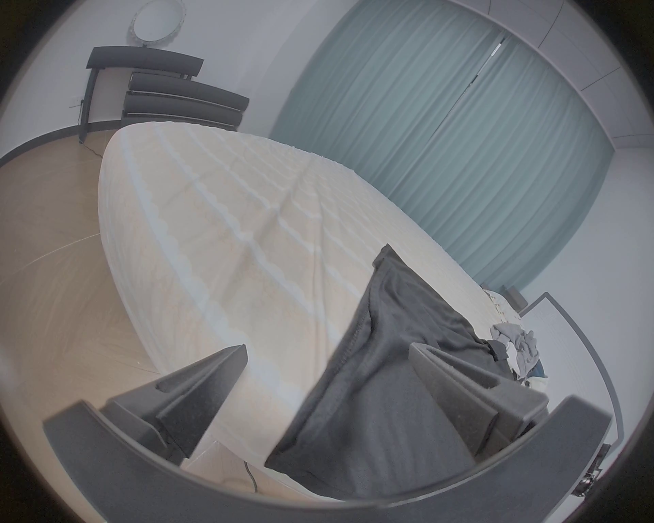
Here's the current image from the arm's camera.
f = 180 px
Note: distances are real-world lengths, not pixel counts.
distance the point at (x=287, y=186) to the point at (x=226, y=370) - 34.8 centimeters
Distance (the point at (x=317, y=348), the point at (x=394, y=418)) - 10.2 centimeters
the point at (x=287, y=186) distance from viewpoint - 34.7 centimeters
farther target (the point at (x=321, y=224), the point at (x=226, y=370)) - The point at (x=321, y=224)
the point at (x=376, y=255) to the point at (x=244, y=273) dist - 26.9 centimeters
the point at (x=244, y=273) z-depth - 15.9 centimeters
